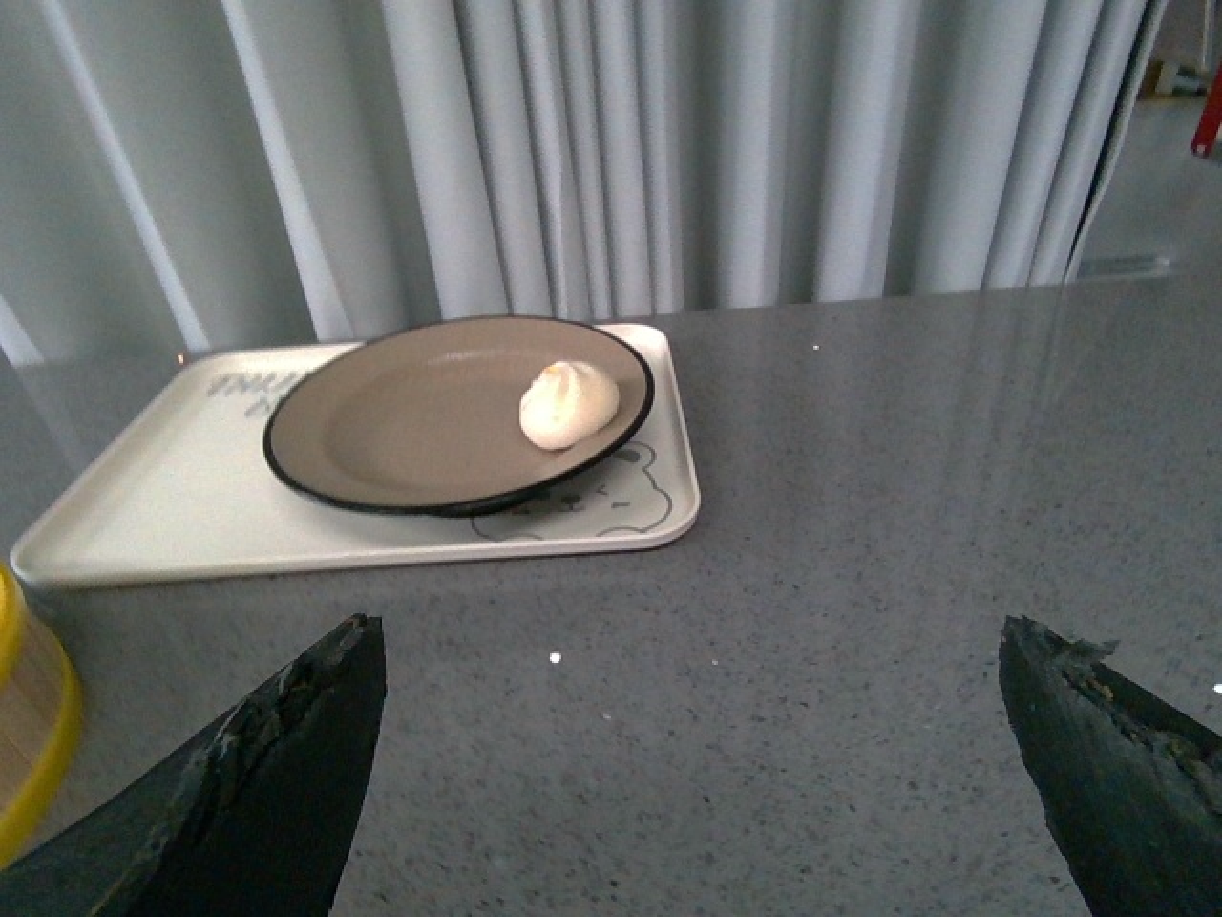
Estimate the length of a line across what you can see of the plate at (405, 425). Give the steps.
Physical size ≈ 22.9 cm
Edge pixels: (272, 416), (644, 416)
Size in pixels = 644 - 272 = 372 px
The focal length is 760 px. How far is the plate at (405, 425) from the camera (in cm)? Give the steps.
Depth = focal length * physical size / size in pixels = 760 * 22.9 / 372 = 46.8 cm
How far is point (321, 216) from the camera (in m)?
0.593
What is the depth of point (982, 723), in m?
0.300
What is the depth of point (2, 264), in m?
0.627
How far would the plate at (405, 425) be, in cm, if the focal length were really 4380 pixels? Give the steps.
Depth = focal length * physical size / size in pixels = 4380 * 22.9 / 372 = 269.6 cm
